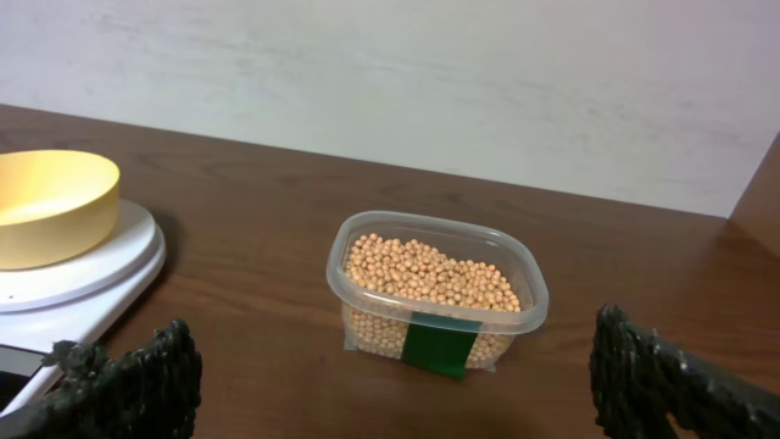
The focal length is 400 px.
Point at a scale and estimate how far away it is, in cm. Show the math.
Position in the image: (66, 298)
Edges: (29, 269), (98, 337)
Size in the image = √((98 - 29)² + (337 - 269)²) = 97 px
Real size ≈ 6.8 cm
Depth = focal length × real size / size in the image = 400 × 6.8 / 97 = 28.0 cm
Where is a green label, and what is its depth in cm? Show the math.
Position in the image: (436, 348)
Edges: (408, 334), (469, 350)
Size in the image = √((469 - 408)² + (350 - 334)²) = 63 px
Real size ≈ 4.5 cm
Depth = focal length × real size / size in the image = 400 × 4.5 / 63 = 28.6 cm
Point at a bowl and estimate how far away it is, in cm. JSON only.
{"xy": [57, 183], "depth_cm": 33.0}
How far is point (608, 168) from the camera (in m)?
0.62
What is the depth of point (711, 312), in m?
0.42
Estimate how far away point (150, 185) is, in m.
0.47
